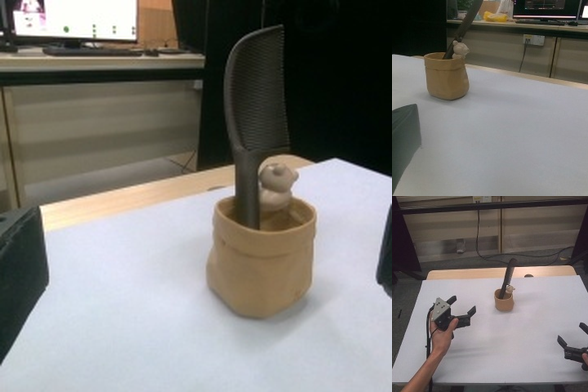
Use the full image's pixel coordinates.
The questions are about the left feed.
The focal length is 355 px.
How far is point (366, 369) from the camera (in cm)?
23.0
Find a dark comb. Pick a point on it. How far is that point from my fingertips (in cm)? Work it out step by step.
Where the fingertips would meet: at (208, 216), depth ≈ 11.2 cm
Dark comb: at (255, 105), depth ≈ 27.6 cm
Forward = object depth - fingertip depth = 27.6 - 11.2 = 16.4 cm
Right of the fingertips ≈ 5.2 cm
Down from the fingertips ≈ -7.7 cm
Straight-line distance = √(forward² + right² + down²) = √(16.4² + 5.2² + (-7.7)²) = 18.8 cm
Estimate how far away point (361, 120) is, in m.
1.005
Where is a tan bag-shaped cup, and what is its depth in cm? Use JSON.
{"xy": [260, 260], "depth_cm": 23.9}
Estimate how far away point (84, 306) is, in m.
0.266
